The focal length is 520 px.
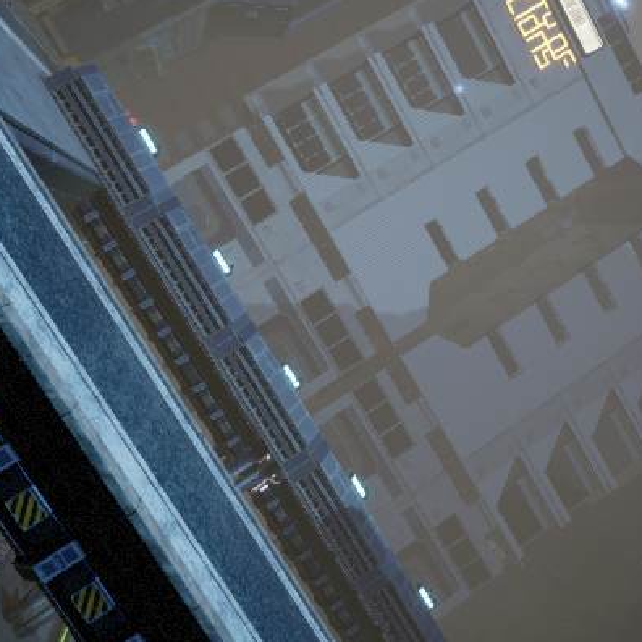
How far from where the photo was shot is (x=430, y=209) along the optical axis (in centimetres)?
4878

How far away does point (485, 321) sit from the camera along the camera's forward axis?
180 ft

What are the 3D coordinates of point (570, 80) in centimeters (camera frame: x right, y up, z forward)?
(2443, 2391, 4990)

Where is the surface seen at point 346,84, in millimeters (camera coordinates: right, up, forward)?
(2371, 22019, 45781)

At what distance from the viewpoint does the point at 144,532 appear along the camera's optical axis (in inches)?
221

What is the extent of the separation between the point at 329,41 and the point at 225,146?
24.6 meters

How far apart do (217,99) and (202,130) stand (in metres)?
3.96

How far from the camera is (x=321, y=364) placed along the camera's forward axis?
48.7 meters

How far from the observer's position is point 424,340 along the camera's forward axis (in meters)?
50.7

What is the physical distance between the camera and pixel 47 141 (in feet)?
40.2

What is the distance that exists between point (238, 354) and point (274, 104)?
34126mm

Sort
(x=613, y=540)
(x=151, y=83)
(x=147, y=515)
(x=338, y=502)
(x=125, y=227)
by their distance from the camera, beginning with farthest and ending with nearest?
(x=613, y=540), (x=151, y=83), (x=338, y=502), (x=125, y=227), (x=147, y=515)

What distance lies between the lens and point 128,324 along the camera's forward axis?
9.76 metres

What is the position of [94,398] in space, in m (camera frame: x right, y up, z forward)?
(-2.68, -0.88, 6.10)

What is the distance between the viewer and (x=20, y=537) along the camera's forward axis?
6.51 metres

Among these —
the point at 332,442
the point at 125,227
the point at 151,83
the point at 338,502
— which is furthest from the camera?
the point at 151,83

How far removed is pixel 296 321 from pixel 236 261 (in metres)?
7.73

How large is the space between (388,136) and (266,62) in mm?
21501

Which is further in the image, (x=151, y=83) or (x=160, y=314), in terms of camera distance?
(x=151, y=83)

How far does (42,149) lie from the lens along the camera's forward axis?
11.9 meters

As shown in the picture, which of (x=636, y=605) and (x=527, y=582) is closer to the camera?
(x=636, y=605)

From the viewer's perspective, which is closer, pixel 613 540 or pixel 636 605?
pixel 636 605

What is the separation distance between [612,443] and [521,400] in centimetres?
1183
